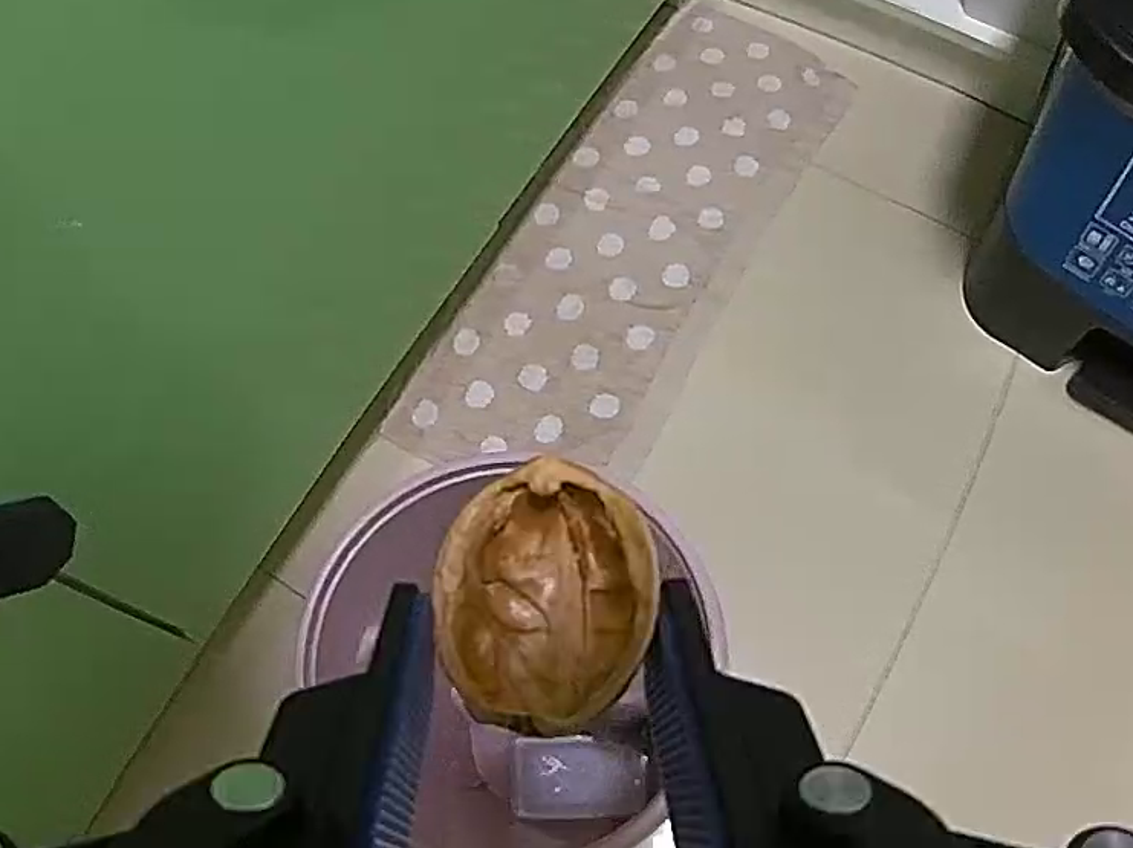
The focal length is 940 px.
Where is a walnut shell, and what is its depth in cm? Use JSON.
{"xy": [543, 589], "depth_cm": 12.1}
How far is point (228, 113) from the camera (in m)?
0.441
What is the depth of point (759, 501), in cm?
74.7
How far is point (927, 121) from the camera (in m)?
0.897
